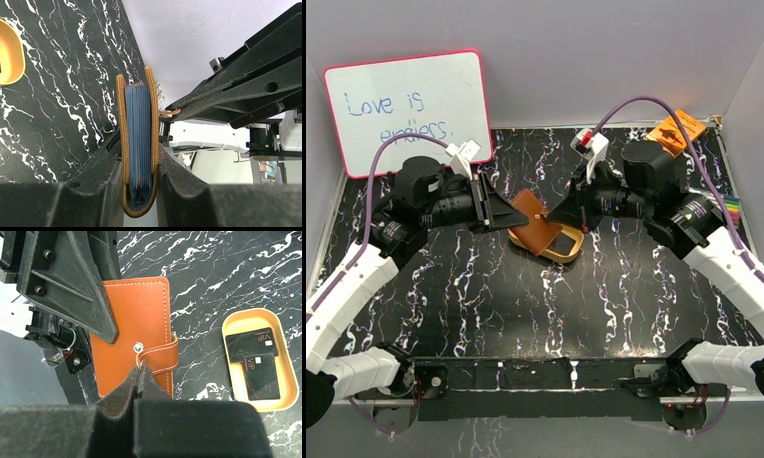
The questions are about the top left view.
I need to know: is the spot at pixel [274, 81] nearer the camera than the holder located at [138, 117] is? Yes or no?
=> no
Compared with the spot at pixel [250, 63], is the spot at pixel [129, 186] closer to the camera? Yes or no?
=> yes
how far is the spot at pixel [250, 63] from the holder located at [138, 117] in real life
Answer in centimetres.
=> ~11.3 centimeters
From the camera, how far is the spot at pixel [109, 23]? Answer in centimetres.
=> ~60.5 centimeters
Quick check: how far is the spot at pixel [109, 23] from the spot at pixel [253, 13]? Answer in centimetres.
=> ~40.6 centimeters
